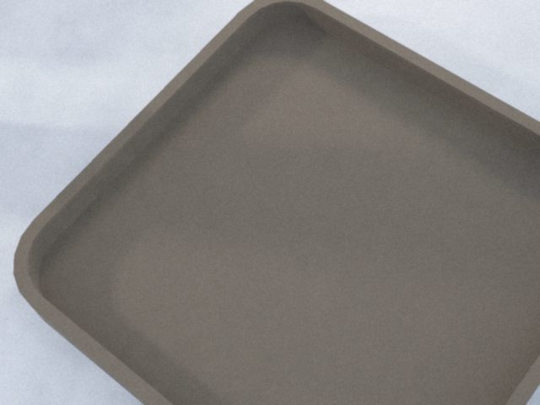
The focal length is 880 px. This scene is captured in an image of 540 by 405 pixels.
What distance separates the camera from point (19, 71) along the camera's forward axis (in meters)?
0.520

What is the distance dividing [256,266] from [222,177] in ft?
0.182

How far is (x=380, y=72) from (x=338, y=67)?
0.078 feet

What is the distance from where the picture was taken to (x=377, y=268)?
1.443 ft

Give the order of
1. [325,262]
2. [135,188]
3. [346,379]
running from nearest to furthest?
[346,379]
[325,262]
[135,188]

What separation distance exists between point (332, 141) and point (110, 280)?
0.138 m

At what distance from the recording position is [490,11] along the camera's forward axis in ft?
1.678

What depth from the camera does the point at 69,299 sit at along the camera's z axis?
44.6 cm

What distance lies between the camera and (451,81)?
1.530ft

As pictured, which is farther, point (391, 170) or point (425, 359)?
point (391, 170)

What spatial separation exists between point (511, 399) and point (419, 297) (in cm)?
6.8

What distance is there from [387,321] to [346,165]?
0.293 ft

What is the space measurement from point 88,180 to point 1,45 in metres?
0.130

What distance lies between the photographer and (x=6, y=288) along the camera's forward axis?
0.455 meters

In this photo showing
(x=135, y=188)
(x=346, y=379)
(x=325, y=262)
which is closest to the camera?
(x=346, y=379)

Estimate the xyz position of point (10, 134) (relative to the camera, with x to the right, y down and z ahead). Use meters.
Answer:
(-0.147, -0.038, 0.500)

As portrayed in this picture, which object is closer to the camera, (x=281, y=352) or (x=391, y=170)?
(x=281, y=352)

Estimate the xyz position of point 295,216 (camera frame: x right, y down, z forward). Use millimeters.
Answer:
(13, 7, 457)

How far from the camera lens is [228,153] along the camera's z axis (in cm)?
47.8

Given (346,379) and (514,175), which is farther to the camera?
(514,175)

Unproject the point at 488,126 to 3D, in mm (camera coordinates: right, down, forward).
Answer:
(117, -40, 472)

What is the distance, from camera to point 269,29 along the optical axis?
51.5cm

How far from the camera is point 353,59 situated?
1.641ft
